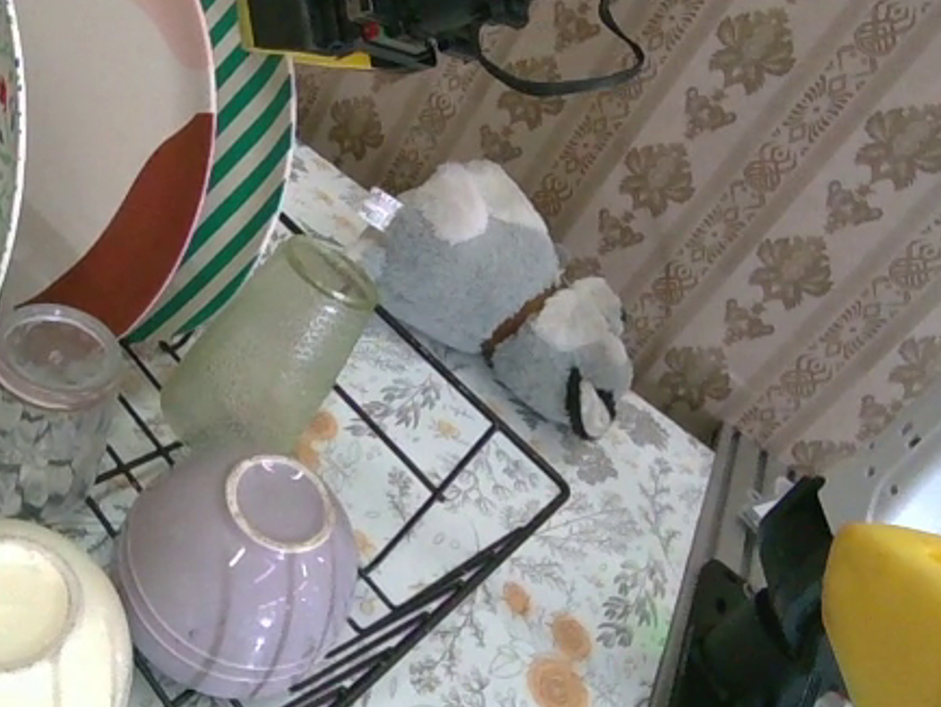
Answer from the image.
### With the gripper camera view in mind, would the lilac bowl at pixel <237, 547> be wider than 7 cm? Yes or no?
yes

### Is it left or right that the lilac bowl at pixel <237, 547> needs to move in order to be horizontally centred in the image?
right

